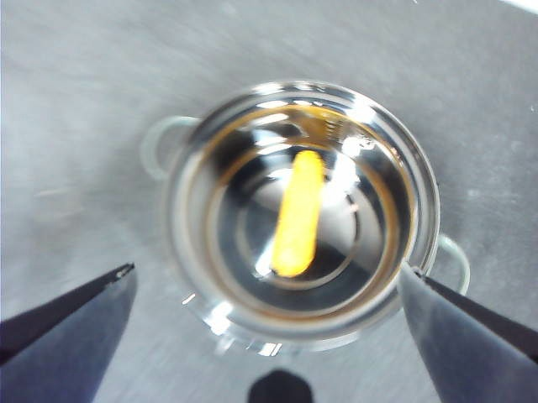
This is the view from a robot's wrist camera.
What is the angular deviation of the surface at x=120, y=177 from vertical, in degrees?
90 deg
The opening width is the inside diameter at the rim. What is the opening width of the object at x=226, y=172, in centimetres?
21.3 cm
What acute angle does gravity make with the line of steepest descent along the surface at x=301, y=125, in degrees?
9 deg
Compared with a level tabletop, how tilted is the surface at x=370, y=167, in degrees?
79 deg
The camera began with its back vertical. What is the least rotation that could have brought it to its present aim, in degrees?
73 deg
